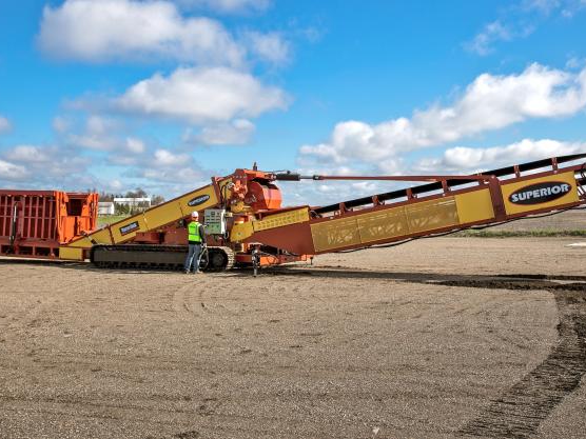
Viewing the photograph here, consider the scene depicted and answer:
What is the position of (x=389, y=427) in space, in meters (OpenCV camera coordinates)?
(0.72, 1.56, 4.34)

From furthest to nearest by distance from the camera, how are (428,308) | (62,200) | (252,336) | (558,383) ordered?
(62,200) → (428,308) → (252,336) → (558,383)

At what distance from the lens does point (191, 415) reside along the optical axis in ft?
15.4

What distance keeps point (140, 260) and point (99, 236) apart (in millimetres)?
1855

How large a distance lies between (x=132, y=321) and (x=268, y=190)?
7936 mm

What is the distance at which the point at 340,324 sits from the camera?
26.9 ft

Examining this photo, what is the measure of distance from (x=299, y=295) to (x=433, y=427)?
22.8 feet

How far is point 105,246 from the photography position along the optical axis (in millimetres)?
17048

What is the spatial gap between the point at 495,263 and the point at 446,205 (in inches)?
218

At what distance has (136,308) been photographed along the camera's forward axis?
9.74 meters

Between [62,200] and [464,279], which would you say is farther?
[62,200]

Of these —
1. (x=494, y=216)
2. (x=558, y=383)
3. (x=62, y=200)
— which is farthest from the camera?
(x=62, y=200)

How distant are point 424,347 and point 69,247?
44.3 feet

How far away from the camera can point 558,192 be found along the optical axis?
12.3 metres

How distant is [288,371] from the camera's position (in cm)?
587

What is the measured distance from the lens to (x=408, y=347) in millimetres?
6715

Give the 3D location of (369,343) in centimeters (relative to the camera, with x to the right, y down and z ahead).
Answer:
(92, 149, 698)

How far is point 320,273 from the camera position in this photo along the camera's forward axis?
15.2 m

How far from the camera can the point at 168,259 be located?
16.1m

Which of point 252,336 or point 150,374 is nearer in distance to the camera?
point 150,374

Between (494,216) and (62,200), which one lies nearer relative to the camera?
(494,216)

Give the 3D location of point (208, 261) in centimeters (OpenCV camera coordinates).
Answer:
(-225, 112, 1574)

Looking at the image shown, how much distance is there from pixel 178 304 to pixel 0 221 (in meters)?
10.7
